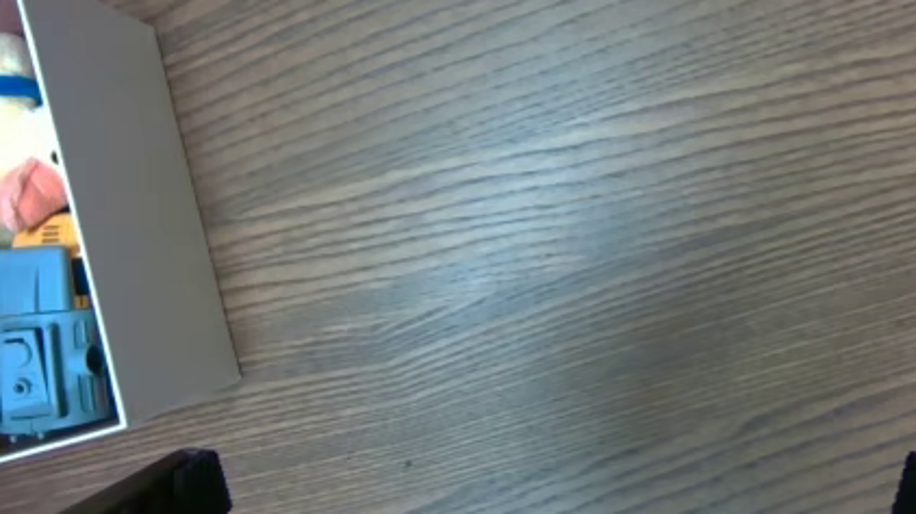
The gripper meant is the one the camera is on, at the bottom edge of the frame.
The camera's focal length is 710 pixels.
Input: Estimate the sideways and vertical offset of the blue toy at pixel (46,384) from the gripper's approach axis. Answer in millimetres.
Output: 212 millimetres to the left, 108 millimetres down
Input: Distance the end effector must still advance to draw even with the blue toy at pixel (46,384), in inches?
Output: 6.6 inches
